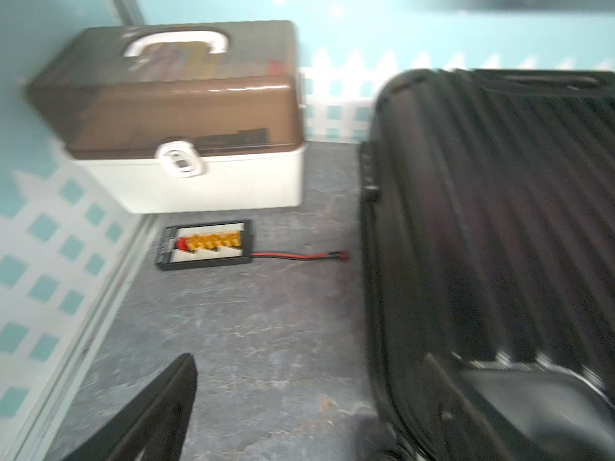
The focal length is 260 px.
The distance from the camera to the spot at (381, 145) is 26.4 cm.
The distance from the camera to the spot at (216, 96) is 28.7 cm.
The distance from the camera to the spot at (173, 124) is 30.6 cm.
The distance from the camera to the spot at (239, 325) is 35.2 cm.
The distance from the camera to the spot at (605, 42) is 41.8 cm.
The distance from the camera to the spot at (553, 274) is 15.4 cm.
